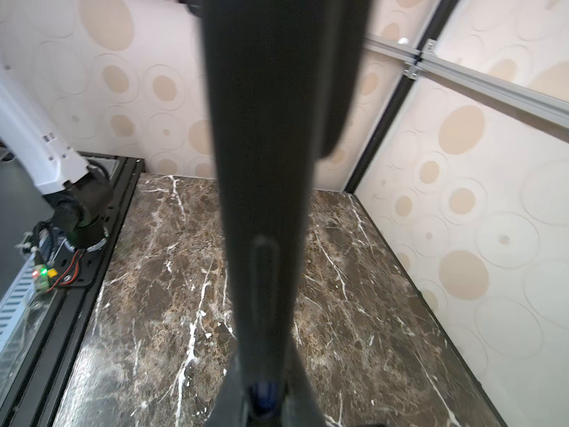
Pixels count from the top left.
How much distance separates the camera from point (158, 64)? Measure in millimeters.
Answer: about 557 mm
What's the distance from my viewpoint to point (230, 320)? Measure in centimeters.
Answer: about 43.8 cm
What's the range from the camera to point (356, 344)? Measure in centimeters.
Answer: about 48.5 cm
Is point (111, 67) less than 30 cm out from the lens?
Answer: no
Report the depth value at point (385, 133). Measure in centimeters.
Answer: about 81.7 cm
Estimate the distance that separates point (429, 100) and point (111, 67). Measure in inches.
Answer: about 32.4 in
